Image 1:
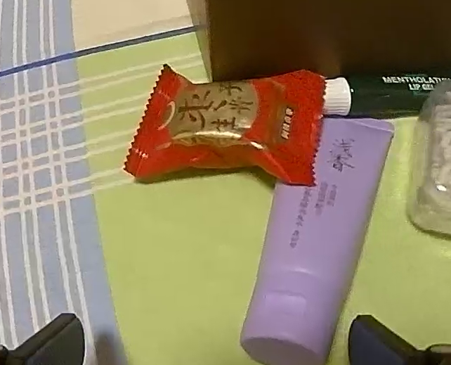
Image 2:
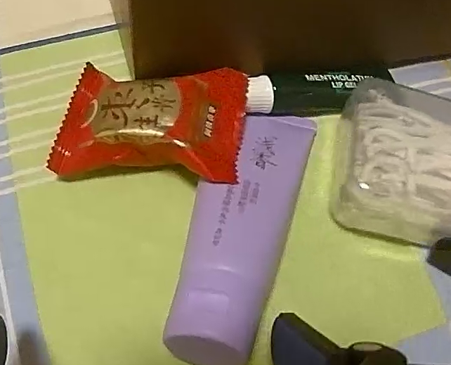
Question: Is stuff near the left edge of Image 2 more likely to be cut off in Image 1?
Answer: No.

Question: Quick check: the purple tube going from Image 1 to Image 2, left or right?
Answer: Left.

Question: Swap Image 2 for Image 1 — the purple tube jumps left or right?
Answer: Right.

